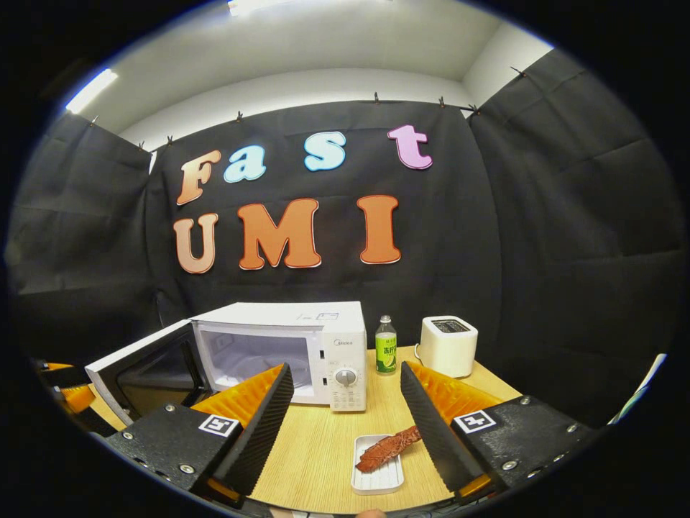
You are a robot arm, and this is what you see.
farther target (the surface at (168, 285), the surface at (504, 367)): the surface at (168, 285)
distance between the surface at (259, 157) and the surface at (286, 326): 89 cm
camera distance the surface at (358, 133) minus the surface at (286, 326): 49 cm
